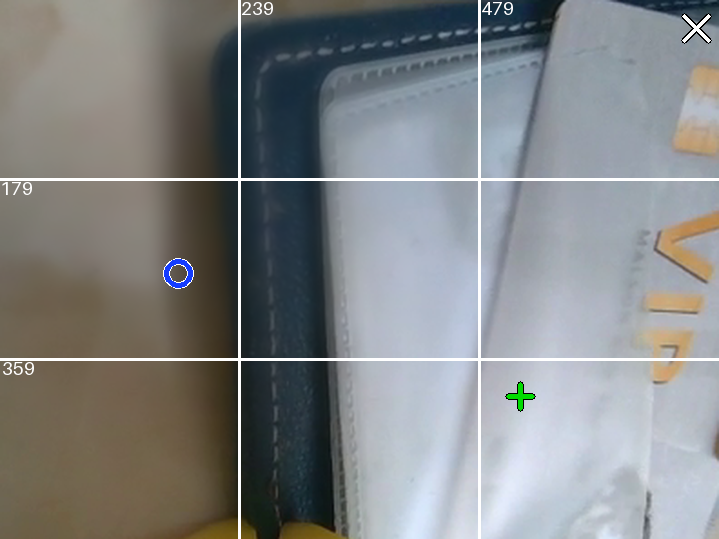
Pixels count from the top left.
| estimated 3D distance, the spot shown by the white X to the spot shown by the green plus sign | 53 millimetres. |
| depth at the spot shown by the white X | 100 millimetres. |
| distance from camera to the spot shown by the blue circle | 75 millimetres. |
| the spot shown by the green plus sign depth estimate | 101 millimetres. |
